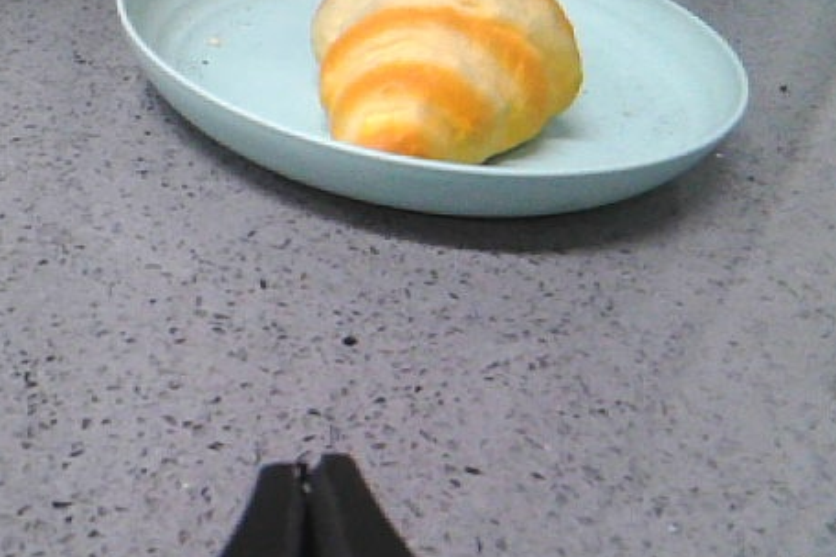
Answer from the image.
Q: For alignment with the pale green plate at [253, 63], what lateral step should the arm take? No need to be exact.
A: left: 18 mm
Q: Is the bread at [448, 52] inside 400 mm of the manipulator's finger tips? Answer yes or no.
A: yes
Q: The pale green plate at [253, 63] relative to the end effector axis, up/down, as seen from the wrist camera? No need to be exact.
A: up: 33 mm
Q: How far away along the pointing direction is the pale green plate at [253, 63] from the gripper fingertips? No need to be exact.
A: 221 mm
